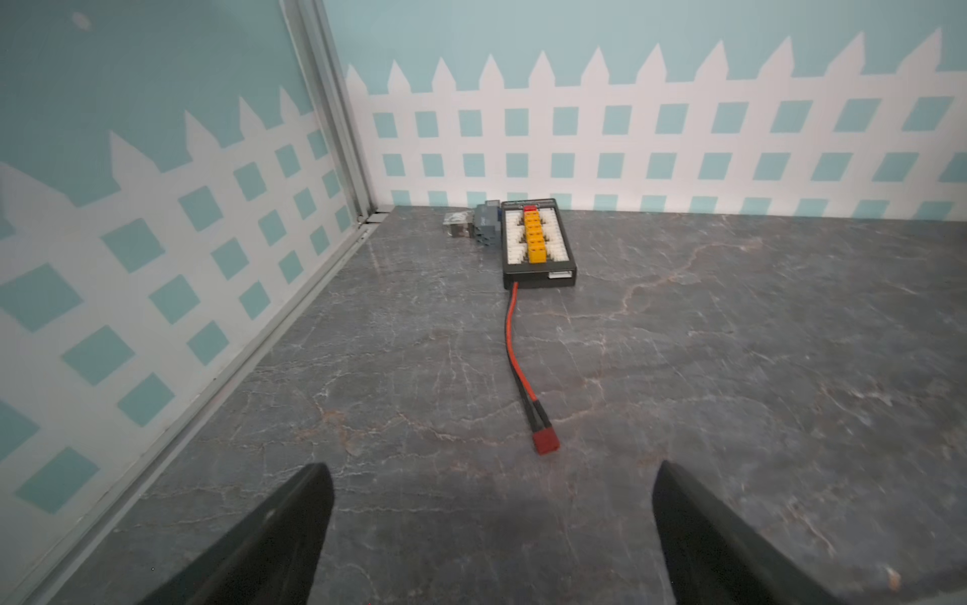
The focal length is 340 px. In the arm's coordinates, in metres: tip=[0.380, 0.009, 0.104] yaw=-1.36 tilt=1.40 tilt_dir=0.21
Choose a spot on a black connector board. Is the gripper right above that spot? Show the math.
Black connector board: at (540, 245)
Spot straight below the gripper: (500, 596)
Error right in the picture ≈ 0.047 m
Error up in the picture ≈ 0.237 m
Picture right, in the arm's axes = (cos(yaw), sin(yaw)) = (cos(-1.36), sin(-1.36)) = (0.209, -0.978)
Picture up, in the arm's axes = (-sin(yaw), cos(yaw)) = (0.978, 0.209)
Move = error right × picture right + error up × picture up = 0.047 × (0.209, -0.978) + 0.237 × (0.978, 0.209) = (0.242, 0.004) m
Goal = tip + move = (0.380, 0.009) + (0.242, 0.004) = (0.622, 0.013) m
Distance to move = √(0.242² + 0.004²) = 0.242 m
Lined up (within 0.02 m)? 0.242 ≥ 0.02, so no
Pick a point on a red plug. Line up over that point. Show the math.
Red plug: at (547, 444)
Spot straight below the gripper: (500, 596)
Error right in the picture ≈ 0.030 m
Error up in the picture ≈ 0.064 m
Picture right, in the arm's axes = (cos(yaw), sin(yaw)) = (cos(-1.36), sin(-1.36)) = (0.209, -0.978)
Picture up, in the arm's axes = (-sin(yaw), cos(yaw)) = (0.978, 0.209)
Move = error right × picture right + error up × picture up = 0.030 × (0.209, -0.978) + 0.064 × (0.978, 0.209) = (0.069, -0.016) m
Goal = tip + move = (0.380, 0.009) + (0.069, -0.016) = (0.449, -0.007) m
Distance to move = √(0.069² + (-0.016)²) = 0.071 m
Already lined up (within 0.02 m)? 0.071 ≥ 0.02, so no
